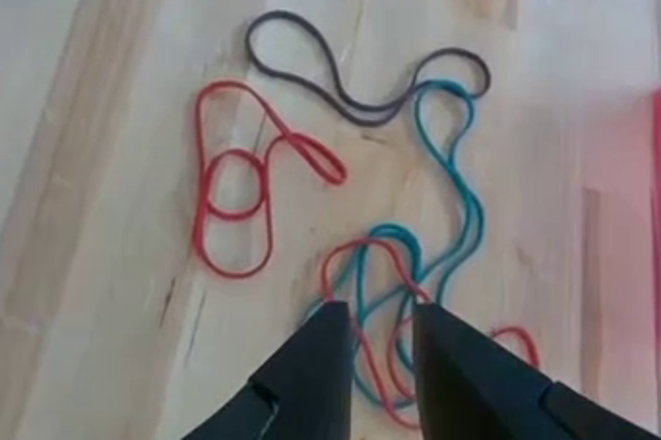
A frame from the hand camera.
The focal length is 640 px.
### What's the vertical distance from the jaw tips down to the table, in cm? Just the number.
14.1

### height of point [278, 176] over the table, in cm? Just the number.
0.0

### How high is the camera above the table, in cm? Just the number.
24.1

